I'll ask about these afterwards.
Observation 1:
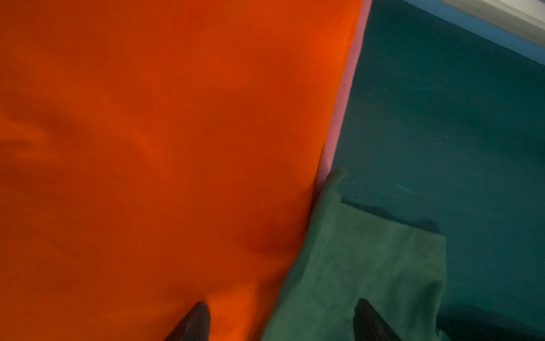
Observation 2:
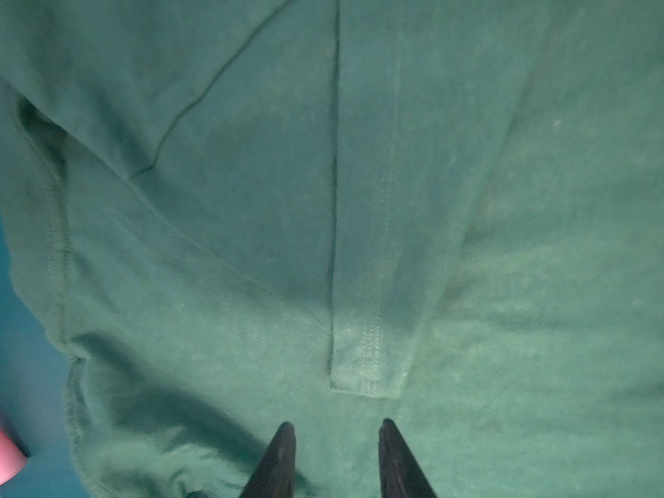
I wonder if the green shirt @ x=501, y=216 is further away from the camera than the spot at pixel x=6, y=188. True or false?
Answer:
False
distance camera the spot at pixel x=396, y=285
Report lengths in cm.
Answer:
13.0 cm
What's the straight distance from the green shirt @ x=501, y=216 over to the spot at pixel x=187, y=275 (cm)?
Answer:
15.7 cm
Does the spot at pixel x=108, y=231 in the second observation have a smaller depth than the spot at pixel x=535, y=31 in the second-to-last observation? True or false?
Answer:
True
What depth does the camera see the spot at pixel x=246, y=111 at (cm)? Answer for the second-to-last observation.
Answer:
10.3 cm
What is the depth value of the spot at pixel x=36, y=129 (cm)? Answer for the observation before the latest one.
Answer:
9.0 cm
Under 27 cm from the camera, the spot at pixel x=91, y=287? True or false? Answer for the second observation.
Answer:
True
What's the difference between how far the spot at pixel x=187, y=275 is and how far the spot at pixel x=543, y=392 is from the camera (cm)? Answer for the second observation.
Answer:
2.8 cm
